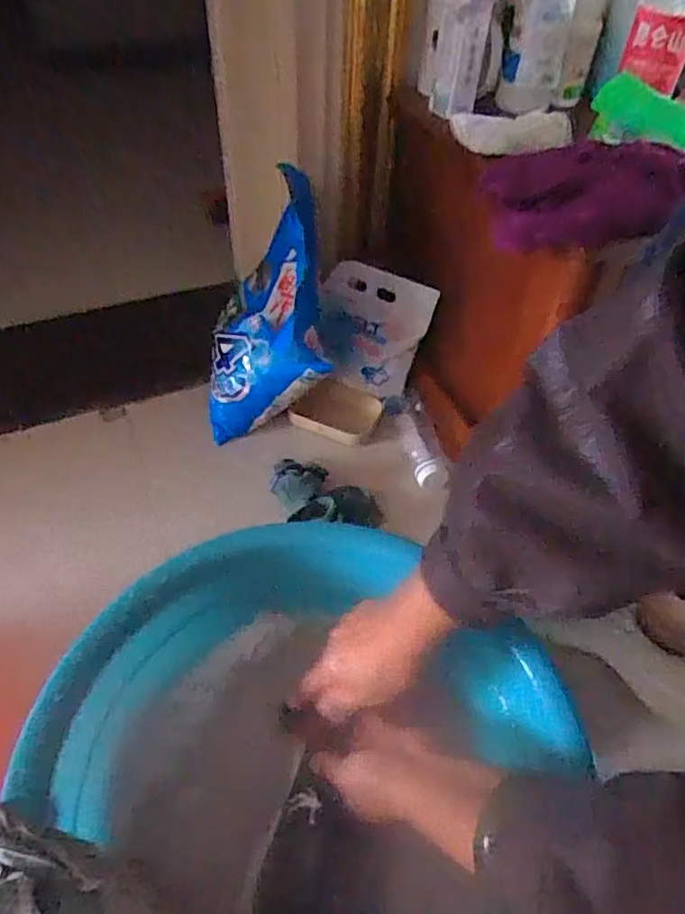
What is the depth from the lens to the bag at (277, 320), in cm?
81.5
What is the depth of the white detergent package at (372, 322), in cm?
86.0
